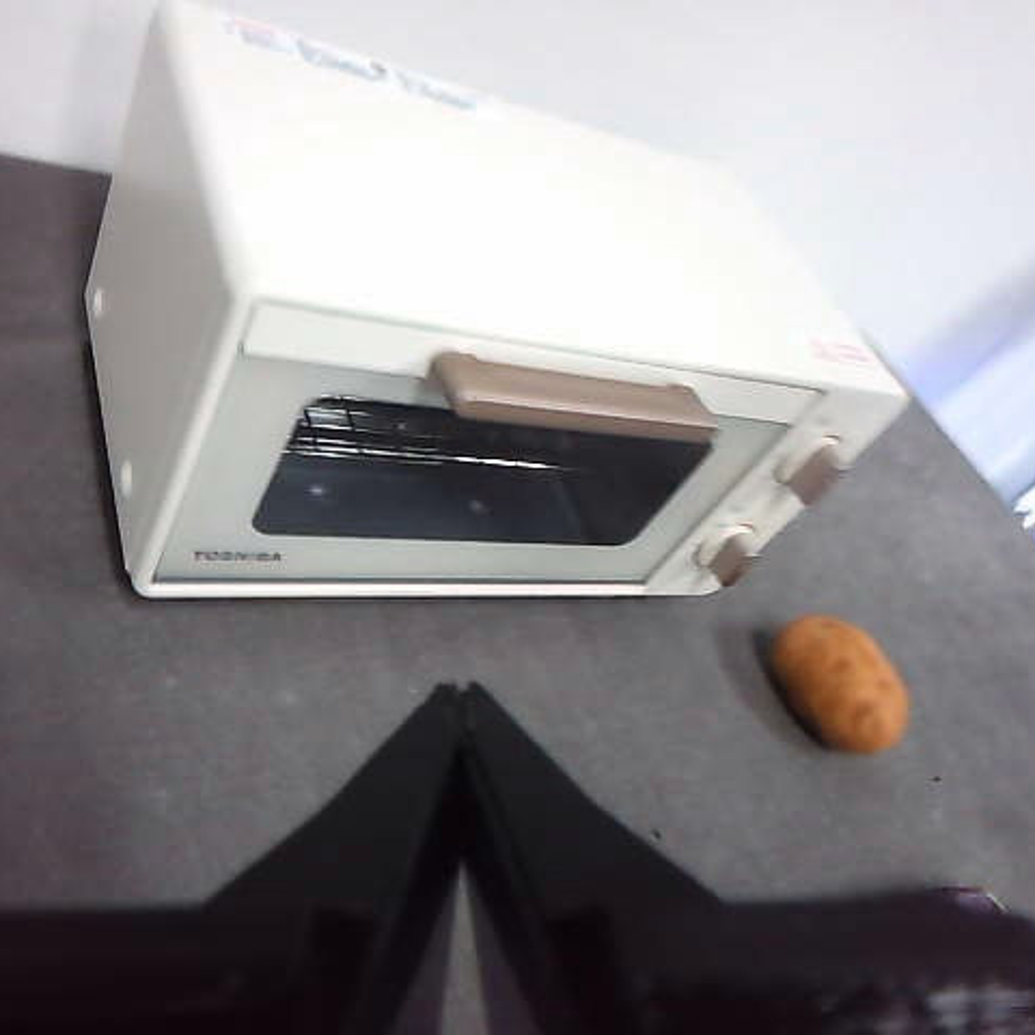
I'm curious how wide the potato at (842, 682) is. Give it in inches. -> About 2.7 inches.
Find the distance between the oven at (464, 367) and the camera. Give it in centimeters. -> I'd say 36.8 centimeters.
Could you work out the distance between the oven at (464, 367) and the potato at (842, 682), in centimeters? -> Best guess: 34.9 centimeters.
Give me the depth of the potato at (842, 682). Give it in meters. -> Its depth is about 0.585 meters.
